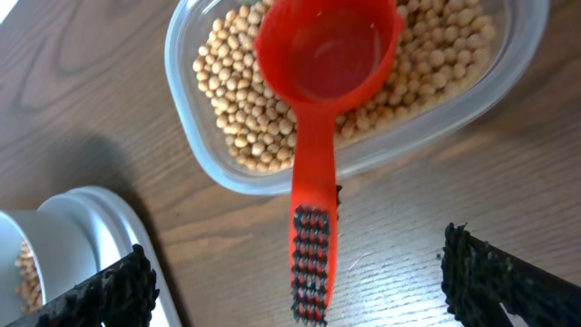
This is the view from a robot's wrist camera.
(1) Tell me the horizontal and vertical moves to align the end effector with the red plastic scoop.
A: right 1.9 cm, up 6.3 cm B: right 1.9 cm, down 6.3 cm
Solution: A
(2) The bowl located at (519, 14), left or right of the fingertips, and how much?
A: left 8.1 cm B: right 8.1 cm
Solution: B
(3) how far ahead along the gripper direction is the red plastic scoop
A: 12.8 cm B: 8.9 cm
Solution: B
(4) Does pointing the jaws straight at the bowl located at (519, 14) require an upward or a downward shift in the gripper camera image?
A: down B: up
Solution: B
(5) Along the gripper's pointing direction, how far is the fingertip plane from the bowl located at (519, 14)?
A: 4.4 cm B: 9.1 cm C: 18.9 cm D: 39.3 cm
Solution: A
